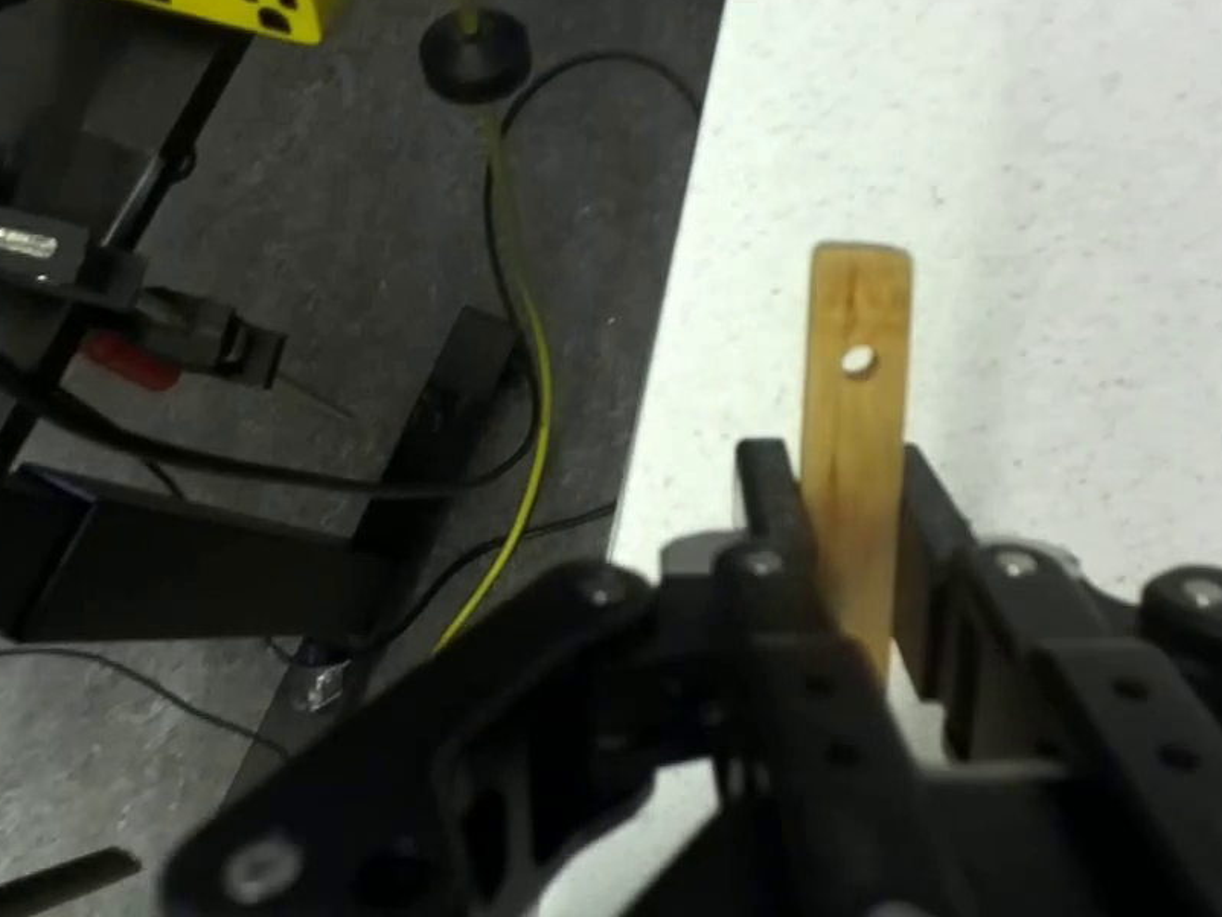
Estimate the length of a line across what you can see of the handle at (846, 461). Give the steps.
Physical size: about 1.3 cm
Opposite edges: (800, 459), (902, 464)
Size in the image = sqrt((902 - 800)^2 + (464 - 459)^2) = 102 px
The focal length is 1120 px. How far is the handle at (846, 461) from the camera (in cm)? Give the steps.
Depth = focal length * physical size / size in the image = 1120 * 1.3 / 102 = 14.3 cm
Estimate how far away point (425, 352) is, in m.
1.199
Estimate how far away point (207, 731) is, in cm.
107.3
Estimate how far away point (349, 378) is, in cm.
119.8
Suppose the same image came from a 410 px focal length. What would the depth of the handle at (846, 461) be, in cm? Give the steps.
Depth = focal length * physical size / size in the image = 410 * 1.3 / 102 = 5.2 cm
